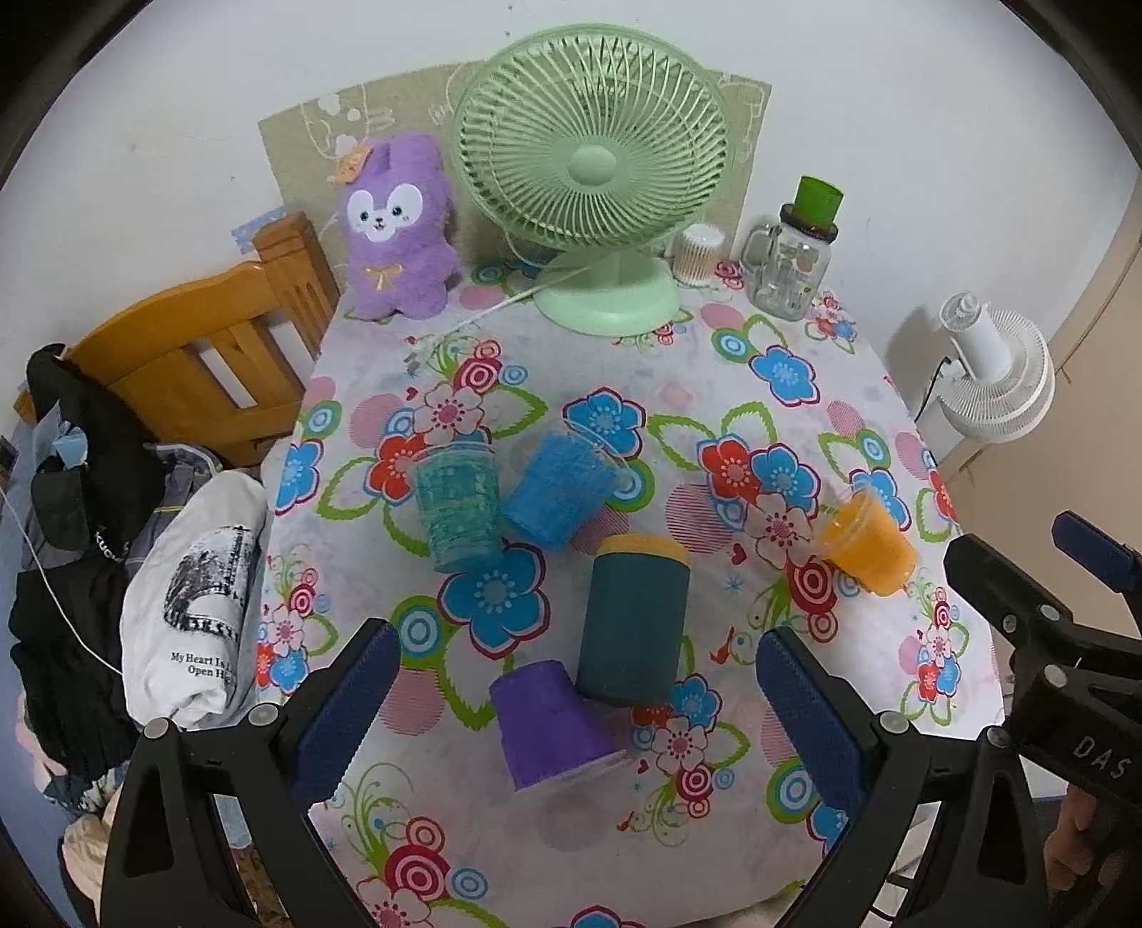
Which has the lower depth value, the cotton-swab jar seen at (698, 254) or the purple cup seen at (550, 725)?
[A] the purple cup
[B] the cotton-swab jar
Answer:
A
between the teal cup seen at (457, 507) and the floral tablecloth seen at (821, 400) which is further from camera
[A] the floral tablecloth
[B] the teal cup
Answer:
A
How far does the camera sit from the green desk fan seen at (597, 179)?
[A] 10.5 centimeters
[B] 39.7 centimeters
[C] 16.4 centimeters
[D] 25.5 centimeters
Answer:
D
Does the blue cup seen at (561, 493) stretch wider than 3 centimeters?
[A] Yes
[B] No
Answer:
A
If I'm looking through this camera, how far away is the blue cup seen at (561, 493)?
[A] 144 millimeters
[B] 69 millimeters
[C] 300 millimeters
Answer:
C
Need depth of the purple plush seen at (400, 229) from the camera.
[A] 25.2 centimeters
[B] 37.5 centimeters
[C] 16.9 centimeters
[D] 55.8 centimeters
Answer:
B
